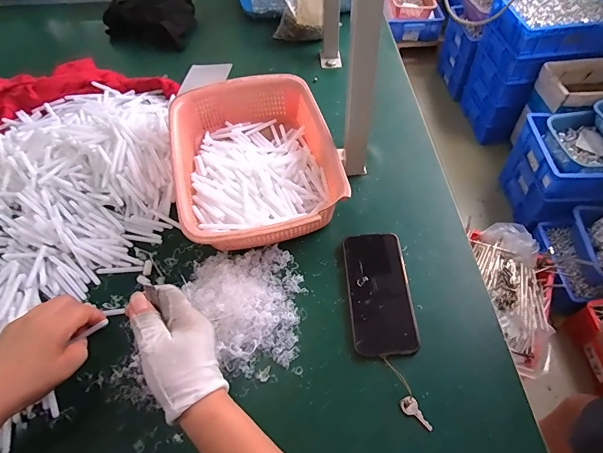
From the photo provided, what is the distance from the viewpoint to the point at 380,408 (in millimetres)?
394

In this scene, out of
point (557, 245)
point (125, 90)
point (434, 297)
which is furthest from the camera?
point (557, 245)

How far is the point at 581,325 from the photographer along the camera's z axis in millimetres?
1093

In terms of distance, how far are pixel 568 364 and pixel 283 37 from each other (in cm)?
120.7

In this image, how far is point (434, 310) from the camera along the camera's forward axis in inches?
17.76

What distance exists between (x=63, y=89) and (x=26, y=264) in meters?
0.343

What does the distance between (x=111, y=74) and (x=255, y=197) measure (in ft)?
1.445

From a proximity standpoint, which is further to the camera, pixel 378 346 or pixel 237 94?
pixel 237 94

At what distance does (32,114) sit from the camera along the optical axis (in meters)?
0.673

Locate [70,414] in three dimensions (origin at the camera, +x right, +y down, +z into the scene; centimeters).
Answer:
(-24.0, 19.7, 41.4)

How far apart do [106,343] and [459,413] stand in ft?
1.320

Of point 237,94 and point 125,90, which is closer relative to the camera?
point 237,94

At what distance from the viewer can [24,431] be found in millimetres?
410

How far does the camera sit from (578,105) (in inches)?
46.49

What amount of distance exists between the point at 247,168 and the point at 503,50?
1.263 m

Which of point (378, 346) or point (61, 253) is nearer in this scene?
point (378, 346)

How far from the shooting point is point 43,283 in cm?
49.0

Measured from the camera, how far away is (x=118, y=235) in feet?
1.751

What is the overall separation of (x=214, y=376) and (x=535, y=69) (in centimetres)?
148.3

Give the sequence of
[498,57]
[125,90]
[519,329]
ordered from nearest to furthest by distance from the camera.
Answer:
[125,90] → [519,329] → [498,57]

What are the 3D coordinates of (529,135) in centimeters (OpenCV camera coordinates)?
(76.7, -30.5, 121.3)

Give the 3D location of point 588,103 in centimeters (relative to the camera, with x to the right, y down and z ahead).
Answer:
(94.2, -40.1, 117.4)

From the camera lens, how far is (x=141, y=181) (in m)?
0.565
